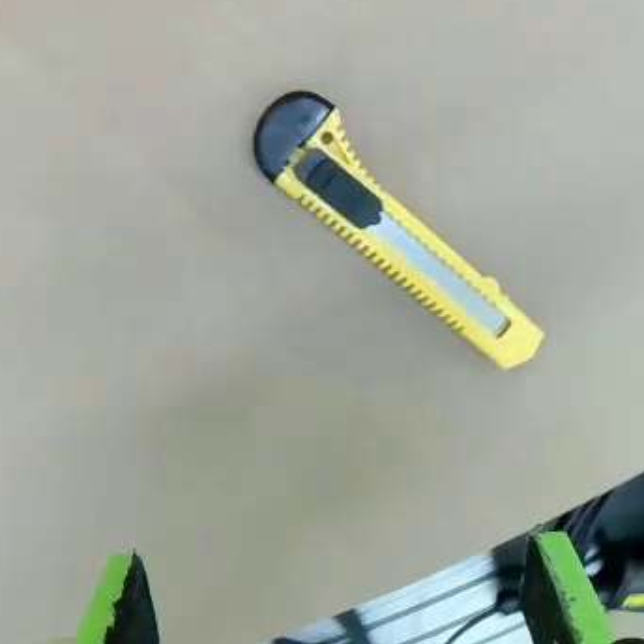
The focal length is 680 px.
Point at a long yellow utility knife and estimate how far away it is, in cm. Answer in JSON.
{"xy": [306, 158], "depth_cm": 24.5}
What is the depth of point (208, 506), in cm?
29.1
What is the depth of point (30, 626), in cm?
30.4
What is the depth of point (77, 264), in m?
0.26
